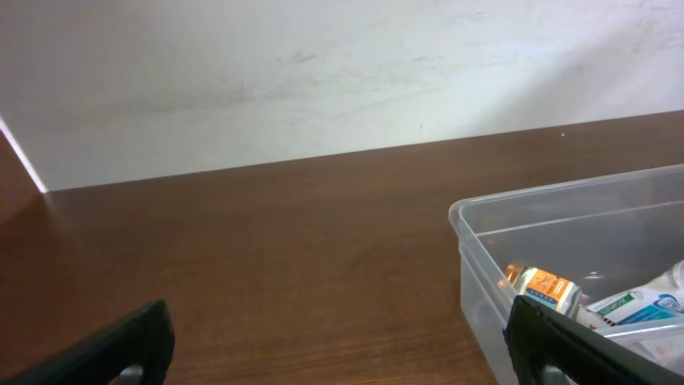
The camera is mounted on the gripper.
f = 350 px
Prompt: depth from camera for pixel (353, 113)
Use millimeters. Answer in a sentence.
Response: The z-distance from the camera to pixel (353, 113) is 604mm.

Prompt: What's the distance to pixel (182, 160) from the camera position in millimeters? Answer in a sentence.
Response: The z-distance from the camera to pixel (182, 160) is 628mm.

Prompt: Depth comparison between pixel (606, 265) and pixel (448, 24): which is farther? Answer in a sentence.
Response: Of pixel (606, 265) and pixel (448, 24), the one farther from the camera is pixel (448, 24).

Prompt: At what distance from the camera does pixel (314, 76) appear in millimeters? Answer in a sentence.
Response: In this image, the depth of pixel (314, 76) is roughly 570mm.

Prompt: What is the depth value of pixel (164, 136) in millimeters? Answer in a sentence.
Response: The estimated depth of pixel (164, 136) from the camera is 604mm.

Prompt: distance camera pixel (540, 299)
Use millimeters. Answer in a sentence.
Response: In this image, the depth of pixel (540, 299) is roughly 249mm.

